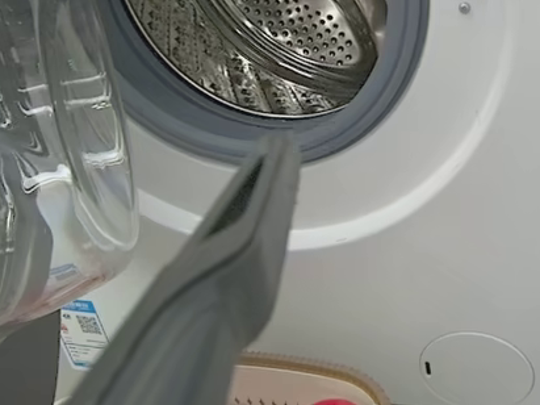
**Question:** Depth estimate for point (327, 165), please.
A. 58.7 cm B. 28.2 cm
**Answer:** A.

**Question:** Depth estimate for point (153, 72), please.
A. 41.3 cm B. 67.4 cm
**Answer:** B.

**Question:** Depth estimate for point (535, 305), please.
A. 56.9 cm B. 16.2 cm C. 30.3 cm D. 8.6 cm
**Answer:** A.

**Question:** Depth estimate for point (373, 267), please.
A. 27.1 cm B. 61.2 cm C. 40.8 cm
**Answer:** B.

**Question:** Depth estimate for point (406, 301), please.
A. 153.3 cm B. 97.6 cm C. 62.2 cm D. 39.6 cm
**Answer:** C.

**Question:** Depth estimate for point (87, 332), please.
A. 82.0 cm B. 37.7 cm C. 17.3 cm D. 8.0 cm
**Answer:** A.

